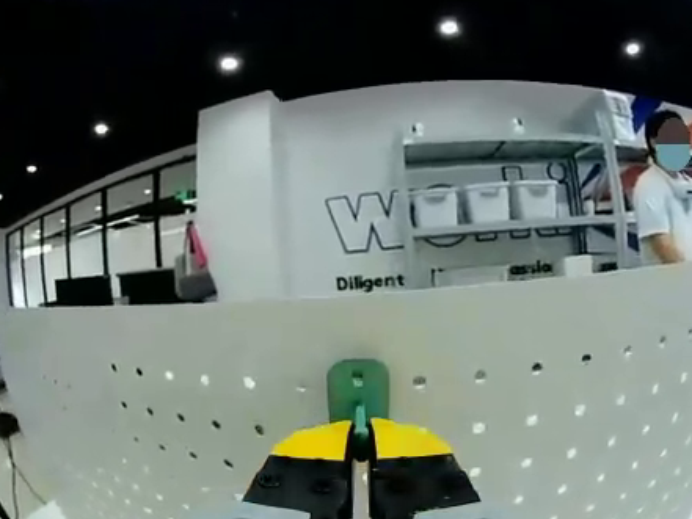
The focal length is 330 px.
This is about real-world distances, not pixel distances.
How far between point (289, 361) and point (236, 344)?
27 mm

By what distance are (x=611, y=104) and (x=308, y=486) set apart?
292.8 centimetres

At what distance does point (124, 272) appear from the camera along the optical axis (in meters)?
3.473

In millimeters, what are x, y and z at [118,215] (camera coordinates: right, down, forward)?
(-2938, -579, 3522)

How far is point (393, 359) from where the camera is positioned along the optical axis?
0.130m

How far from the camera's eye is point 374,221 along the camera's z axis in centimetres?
252.7

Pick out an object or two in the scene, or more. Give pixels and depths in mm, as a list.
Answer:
- green hook (358, 388): 123 mm
- pegboard (137, 413): 160 mm

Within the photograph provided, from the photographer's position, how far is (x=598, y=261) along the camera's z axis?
2116mm

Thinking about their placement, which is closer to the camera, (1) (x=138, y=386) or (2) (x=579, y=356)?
(2) (x=579, y=356)

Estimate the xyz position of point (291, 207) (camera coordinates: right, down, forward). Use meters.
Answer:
(-0.447, -0.420, 2.649)

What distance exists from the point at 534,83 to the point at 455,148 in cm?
128.3

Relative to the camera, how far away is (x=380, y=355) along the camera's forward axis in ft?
0.429

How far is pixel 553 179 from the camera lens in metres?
2.275

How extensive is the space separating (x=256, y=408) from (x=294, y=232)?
2542 mm

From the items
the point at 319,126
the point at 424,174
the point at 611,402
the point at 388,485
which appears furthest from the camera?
the point at 319,126

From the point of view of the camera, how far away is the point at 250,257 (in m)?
2.445

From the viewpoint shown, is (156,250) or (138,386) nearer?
(138,386)

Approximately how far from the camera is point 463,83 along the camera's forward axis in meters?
2.403
